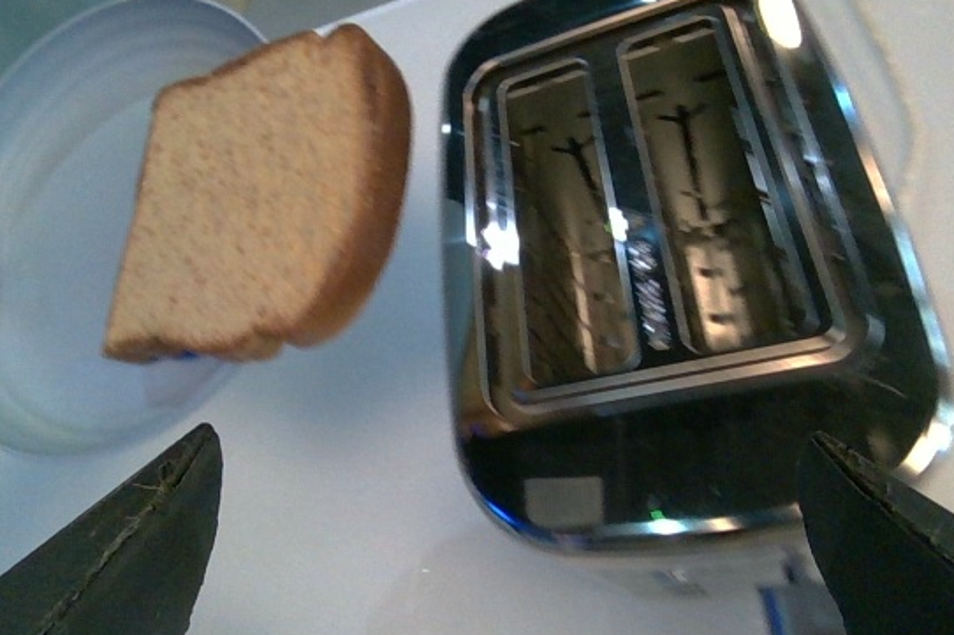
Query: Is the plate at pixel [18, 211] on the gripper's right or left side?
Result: left
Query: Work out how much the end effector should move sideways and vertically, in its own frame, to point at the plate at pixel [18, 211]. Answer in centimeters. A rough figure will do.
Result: left 22 centimeters, then down 6 centimeters
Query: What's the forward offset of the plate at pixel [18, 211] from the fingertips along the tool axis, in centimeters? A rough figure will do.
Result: approx. 24 centimeters
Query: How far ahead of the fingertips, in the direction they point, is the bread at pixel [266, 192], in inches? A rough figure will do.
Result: approx. 6 inches
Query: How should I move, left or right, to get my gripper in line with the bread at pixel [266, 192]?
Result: left
